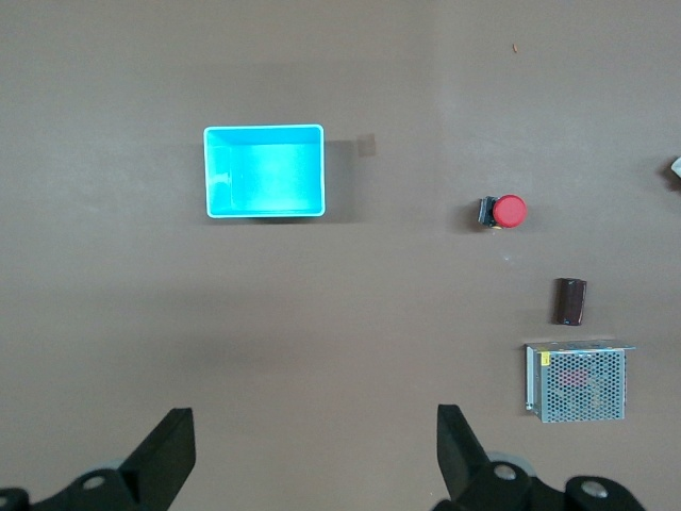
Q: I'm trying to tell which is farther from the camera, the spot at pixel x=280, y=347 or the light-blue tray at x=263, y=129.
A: spot at pixel x=280, y=347
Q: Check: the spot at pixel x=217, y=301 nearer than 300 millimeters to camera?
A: No
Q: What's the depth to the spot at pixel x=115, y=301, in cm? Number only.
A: 58.6
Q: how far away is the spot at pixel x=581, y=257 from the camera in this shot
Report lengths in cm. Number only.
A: 56.1
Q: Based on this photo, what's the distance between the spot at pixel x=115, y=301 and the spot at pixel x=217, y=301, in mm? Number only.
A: 149
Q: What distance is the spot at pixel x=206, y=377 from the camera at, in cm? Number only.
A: 59.4
